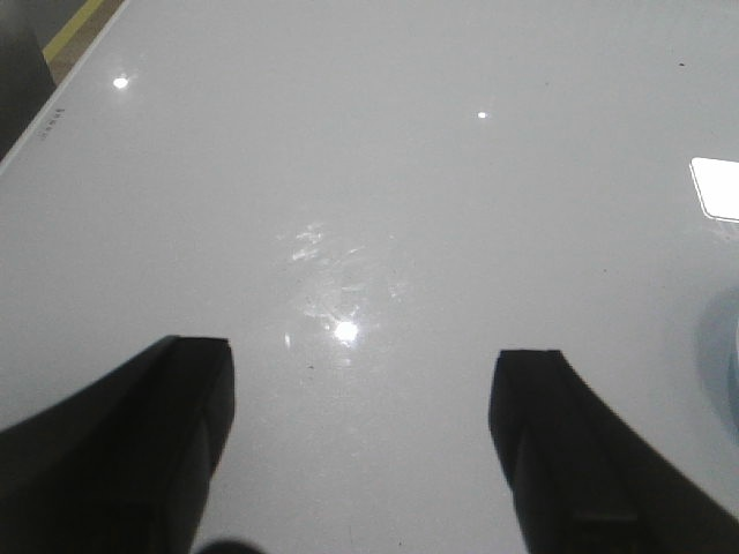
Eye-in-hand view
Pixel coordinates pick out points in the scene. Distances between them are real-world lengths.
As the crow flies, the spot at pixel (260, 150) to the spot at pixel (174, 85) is 0.128 m.
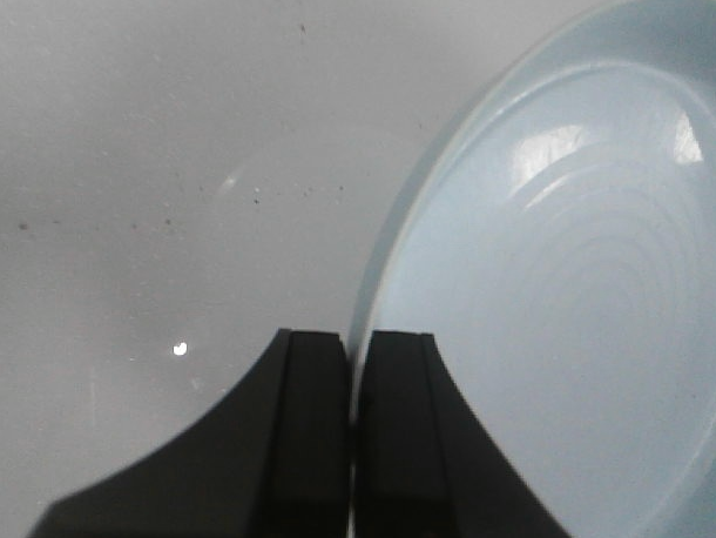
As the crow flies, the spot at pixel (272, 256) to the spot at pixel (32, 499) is 0.111 m.
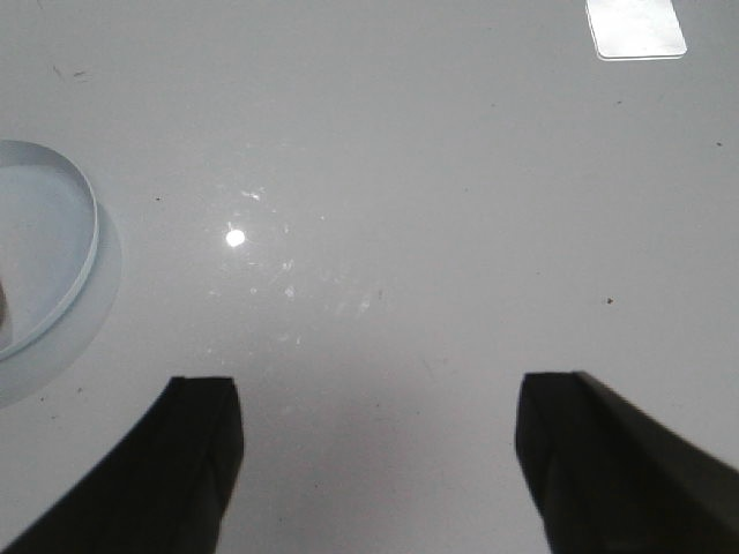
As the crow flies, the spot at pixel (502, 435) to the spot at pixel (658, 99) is 0.293 m.
